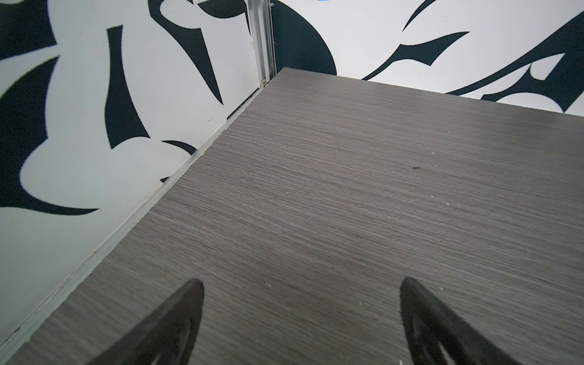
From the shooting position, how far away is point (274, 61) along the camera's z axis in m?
0.459

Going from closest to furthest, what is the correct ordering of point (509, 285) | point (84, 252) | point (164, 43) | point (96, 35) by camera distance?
point (509, 285) → point (96, 35) → point (84, 252) → point (164, 43)

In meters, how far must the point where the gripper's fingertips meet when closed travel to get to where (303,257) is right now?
0.084

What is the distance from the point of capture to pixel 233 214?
206mm

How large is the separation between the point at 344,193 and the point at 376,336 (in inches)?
4.57

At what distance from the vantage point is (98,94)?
20.6cm

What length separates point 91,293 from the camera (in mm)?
161

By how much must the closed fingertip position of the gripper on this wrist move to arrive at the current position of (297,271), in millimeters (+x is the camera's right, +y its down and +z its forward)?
(0, 24, 75)

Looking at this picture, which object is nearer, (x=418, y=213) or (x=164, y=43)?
(x=418, y=213)

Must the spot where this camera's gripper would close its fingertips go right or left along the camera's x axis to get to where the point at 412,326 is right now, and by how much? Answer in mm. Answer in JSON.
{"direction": "right", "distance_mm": 48}

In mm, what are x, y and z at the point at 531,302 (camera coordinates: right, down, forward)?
(173, 89, 152)

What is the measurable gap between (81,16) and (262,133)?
19.4 centimetres

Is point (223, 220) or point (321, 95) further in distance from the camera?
point (321, 95)

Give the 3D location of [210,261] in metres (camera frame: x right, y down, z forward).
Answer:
(-0.076, 0.070, 0.175)

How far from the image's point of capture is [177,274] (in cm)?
16.9

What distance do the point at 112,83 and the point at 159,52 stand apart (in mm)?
68

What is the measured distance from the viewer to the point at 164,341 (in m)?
0.071

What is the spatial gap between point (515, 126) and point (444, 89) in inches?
5.02

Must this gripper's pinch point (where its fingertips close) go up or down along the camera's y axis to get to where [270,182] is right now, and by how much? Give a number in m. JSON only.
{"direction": "up", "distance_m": 0.043}

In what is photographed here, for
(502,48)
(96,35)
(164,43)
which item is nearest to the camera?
(96,35)

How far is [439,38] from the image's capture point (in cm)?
33.6

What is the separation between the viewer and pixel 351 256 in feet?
0.578

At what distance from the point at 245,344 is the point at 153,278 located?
0.093 meters

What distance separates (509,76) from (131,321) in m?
0.563

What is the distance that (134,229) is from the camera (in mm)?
196

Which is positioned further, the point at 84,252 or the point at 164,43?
the point at 164,43

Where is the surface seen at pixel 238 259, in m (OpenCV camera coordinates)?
(-0.053, 0.068, 0.176)
